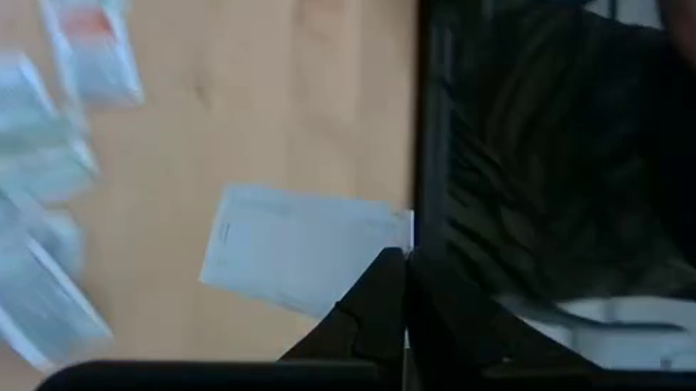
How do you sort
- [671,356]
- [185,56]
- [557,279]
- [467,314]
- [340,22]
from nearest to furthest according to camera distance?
[467,314]
[185,56]
[340,22]
[557,279]
[671,356]

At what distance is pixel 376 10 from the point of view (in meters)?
0.311

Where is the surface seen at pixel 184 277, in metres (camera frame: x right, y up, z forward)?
(-0.086, -0.044, 0.243)

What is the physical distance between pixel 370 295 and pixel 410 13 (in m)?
0.292

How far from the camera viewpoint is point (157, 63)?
0.236m

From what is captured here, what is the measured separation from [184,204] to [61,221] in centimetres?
5.6

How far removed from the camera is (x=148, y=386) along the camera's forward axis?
0.035 metres

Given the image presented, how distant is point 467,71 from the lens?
33.8 centimetres

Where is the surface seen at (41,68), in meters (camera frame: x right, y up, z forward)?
(-0.141, 0.058, 0.208)

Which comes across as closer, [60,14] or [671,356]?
[60,14]

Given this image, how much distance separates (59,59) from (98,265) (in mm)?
99

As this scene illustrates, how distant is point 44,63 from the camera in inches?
8.24

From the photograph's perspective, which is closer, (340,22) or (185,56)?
(185,56)

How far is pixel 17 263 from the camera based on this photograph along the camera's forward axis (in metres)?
0.201

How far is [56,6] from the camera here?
212 millimetres

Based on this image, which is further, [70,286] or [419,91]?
[419,91]

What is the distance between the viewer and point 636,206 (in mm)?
576

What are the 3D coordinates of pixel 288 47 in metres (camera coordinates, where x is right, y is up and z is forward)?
(-0.036, 0.089, 0.276)

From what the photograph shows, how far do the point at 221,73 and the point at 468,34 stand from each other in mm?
180

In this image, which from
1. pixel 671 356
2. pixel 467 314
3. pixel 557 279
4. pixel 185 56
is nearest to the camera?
pixel 467 314

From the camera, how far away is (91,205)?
0.220 metres

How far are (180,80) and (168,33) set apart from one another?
0.025 meters

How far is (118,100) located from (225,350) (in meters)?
0.144
